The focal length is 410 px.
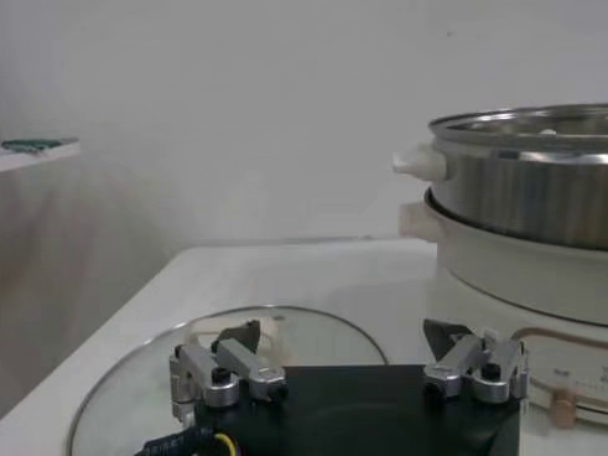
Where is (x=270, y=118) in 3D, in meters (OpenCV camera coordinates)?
(-0.055, -0.182, 0.681)

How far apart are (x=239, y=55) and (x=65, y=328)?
0.668 metres

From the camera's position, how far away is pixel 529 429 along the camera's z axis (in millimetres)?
304

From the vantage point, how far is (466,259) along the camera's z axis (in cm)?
33.6

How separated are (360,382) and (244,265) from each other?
0.513 m

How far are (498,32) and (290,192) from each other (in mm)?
409

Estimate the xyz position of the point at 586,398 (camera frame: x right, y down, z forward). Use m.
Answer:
(0.206, 0.124, 0.284)

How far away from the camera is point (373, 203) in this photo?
2.321 feet

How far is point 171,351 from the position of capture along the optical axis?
0.450 metres

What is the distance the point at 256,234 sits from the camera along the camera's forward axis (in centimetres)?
75.2

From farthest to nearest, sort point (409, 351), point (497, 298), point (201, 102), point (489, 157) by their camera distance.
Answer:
1. point (201, 102)
2. point (409, 351)
3. point (497, 298)
4. point (489, 157)

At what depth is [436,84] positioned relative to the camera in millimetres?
631

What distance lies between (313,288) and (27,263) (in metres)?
0.619

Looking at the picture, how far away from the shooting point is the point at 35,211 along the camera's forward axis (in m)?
0.787

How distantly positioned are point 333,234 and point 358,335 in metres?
0.308

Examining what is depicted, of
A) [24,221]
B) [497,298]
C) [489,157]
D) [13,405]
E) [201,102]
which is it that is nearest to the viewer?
[489,157]

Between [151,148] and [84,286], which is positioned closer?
[151,148]

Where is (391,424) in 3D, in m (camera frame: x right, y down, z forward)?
(0.030, 0.067, 0.136)

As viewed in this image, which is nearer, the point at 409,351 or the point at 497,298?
the point at 497,298

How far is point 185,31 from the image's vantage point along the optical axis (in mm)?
651

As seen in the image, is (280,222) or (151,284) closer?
(151,284)

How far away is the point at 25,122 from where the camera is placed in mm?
733

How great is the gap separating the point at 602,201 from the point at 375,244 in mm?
464
